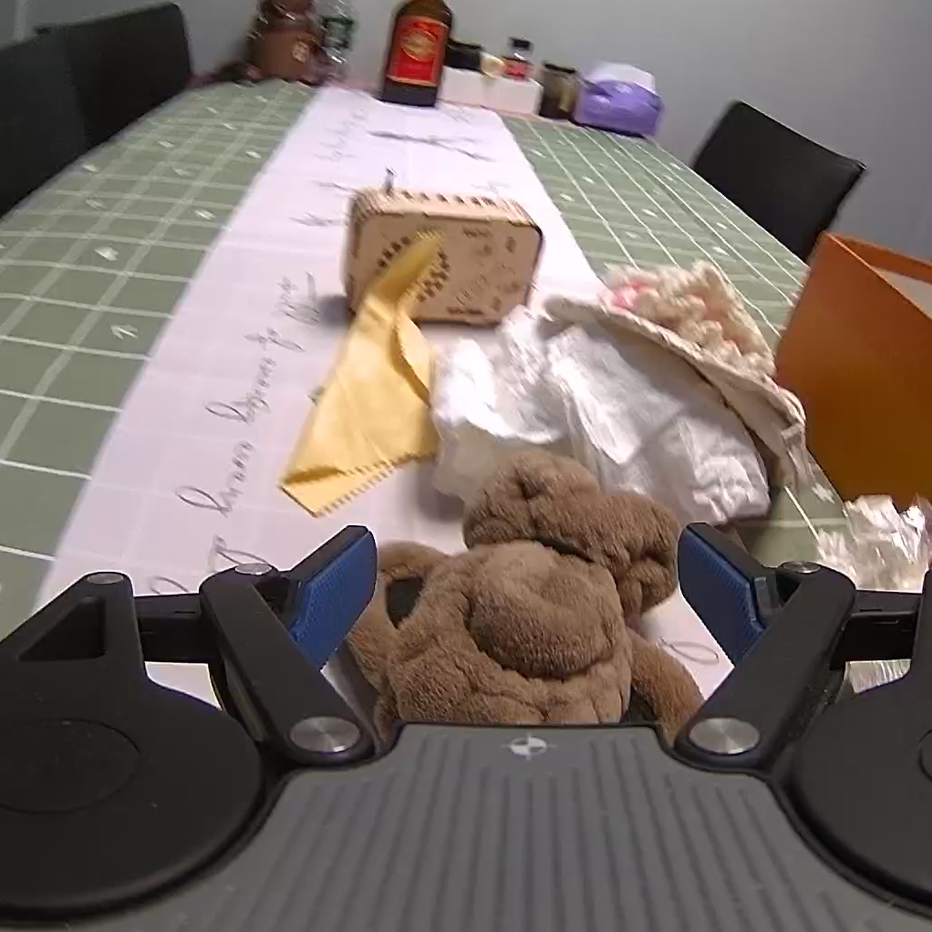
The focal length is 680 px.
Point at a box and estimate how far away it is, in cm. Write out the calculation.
Pixel: (485, 269)
Opposite edges: (438, 320), (447, 195)
Size in pixels = sqrt((447 - 438)^2 + (320 - 195)^2) = 125 px
Real size: about 7.5 cm
Distance from the camera = focal length * real size / size in pixels = 680 * 7.5 / 125 = 40.8 cm
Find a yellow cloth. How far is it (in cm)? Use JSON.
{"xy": [368, 421], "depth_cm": 31.5}
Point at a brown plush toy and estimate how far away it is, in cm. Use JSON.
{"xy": [511, 632], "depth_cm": 16.9}
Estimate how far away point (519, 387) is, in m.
0.293
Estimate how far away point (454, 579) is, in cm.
18.7
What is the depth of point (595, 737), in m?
0.061
